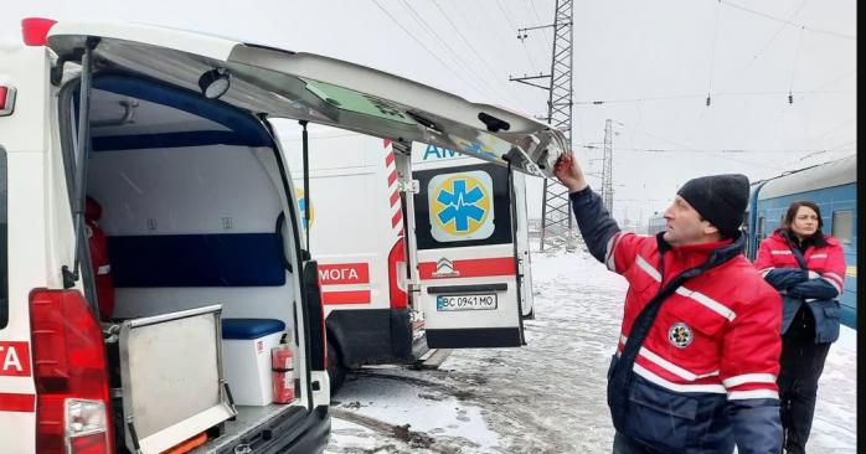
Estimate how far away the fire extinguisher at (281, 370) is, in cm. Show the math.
Edges: (281, 343), (283, 404)
Real span: about 34.1 cm
Span in the image = sqrt((283 - 281)^2 + (404 - 343)^2) = 61 px
Focal length: about 570 px
Depth = focal length * real span / span in the image = 570 * 34.1 / 61 = 318.6 cm
